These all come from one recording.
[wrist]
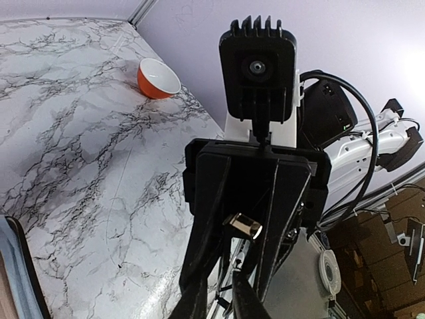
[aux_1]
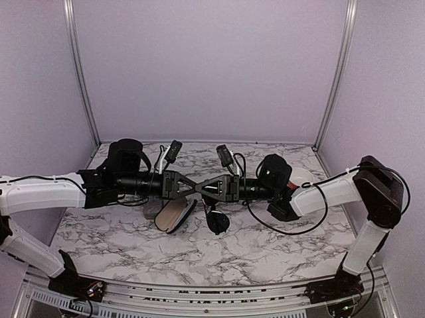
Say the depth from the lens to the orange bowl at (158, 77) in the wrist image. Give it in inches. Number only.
21
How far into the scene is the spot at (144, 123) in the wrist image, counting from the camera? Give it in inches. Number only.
18
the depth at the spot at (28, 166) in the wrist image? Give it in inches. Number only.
9
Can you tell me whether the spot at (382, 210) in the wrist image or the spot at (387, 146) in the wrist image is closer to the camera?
spot at (387, 146) in the wrist image
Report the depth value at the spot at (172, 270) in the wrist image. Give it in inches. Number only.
13
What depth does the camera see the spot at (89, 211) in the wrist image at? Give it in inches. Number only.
11
